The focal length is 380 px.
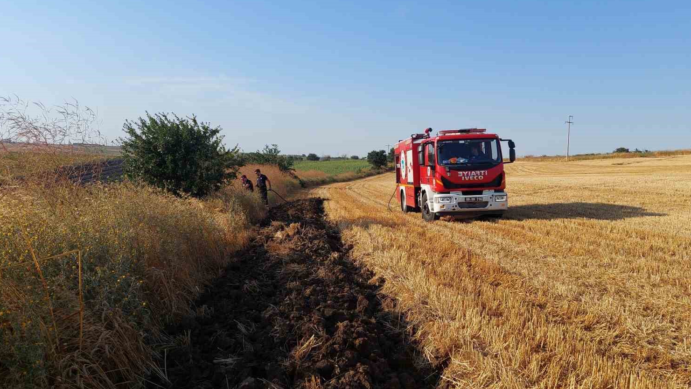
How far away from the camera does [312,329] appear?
4.14 metres

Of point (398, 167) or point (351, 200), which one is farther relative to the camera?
point (351, 200)

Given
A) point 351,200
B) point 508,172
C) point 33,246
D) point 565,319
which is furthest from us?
point 508,172

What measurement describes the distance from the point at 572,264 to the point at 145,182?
414 inches

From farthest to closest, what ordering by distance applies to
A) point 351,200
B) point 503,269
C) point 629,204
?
point 351,200 → point 629,204 → point 503,269

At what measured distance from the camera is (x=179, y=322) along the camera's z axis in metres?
4.46

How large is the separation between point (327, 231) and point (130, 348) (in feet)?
24.0

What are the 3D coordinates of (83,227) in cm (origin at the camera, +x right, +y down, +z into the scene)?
(-295, 37, 425)

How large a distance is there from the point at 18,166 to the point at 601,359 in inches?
283

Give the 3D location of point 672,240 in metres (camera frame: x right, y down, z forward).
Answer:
(6.15, 0.87, 7.07)

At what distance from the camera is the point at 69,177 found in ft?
19.9

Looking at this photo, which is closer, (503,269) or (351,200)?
(503,269)

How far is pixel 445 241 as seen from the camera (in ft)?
26.6

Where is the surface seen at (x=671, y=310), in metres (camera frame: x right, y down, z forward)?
(3.65, 1.30, 4.21)

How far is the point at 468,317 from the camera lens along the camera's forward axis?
13.4 feet

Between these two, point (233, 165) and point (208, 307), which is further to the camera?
point (233, 165)

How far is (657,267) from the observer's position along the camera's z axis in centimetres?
561

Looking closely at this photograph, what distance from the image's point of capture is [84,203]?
5260 mm

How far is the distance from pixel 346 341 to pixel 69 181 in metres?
5.00

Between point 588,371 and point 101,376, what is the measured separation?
3.95 meters

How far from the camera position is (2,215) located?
3.78 m

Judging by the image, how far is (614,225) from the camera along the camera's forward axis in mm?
8820

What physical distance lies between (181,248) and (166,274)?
35.7 inches
